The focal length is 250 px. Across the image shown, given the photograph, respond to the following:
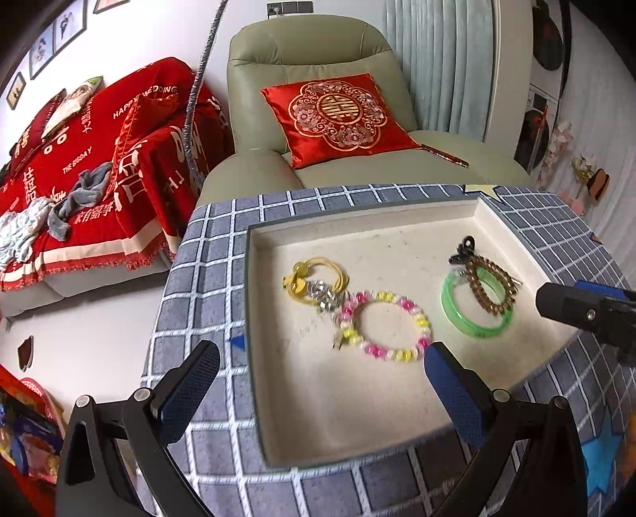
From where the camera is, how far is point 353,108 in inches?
25.54

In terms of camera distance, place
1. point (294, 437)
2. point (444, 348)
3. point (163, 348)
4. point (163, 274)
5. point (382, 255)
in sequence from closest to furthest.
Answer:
point (444, 348) → point (294, 437) → point (163, 348) → point (382, 255) → point (163, 274)

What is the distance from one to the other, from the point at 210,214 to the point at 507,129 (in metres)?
1.21

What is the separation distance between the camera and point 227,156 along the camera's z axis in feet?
3.57

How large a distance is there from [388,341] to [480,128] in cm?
104.9

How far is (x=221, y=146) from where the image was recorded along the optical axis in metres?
1.02

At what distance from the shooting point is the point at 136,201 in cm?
53.8

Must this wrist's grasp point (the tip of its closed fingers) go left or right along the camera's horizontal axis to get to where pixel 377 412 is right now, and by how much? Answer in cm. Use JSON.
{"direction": "right", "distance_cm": 3.9}

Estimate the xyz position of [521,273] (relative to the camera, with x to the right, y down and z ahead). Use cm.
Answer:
(23.1, 0.1, 21.3)

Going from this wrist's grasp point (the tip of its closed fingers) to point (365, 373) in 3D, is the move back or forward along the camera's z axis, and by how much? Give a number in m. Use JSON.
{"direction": "forward", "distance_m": 0.034}

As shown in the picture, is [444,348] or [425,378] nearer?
[444,348]

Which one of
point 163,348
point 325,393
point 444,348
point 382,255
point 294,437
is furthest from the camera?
point 382,255

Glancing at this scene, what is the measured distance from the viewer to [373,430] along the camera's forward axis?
5.37 inches

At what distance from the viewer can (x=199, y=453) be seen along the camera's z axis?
0.413 feet

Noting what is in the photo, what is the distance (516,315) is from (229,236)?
1.087ft

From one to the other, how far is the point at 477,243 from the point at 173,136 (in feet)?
2.78

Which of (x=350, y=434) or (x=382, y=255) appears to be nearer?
(x=350, y=434)

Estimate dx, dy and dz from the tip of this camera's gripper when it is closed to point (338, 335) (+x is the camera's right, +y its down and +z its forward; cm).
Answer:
(1.3, 1.3, 4.9)

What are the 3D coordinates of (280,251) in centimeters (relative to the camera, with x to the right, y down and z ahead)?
(-4.2, -2.1, 25.2)

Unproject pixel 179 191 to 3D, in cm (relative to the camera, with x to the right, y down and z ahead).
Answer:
(-39.6, -22.4, 58.1)

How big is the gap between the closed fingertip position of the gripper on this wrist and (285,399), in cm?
6.4

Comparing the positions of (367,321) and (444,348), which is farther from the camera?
(367,321)

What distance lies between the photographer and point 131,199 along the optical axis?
20.65 inches

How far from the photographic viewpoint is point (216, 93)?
3.246ft

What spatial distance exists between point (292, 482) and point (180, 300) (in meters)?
0.19

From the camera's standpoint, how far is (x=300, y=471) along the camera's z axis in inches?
4.77

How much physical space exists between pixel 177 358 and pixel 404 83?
1239 millimetres
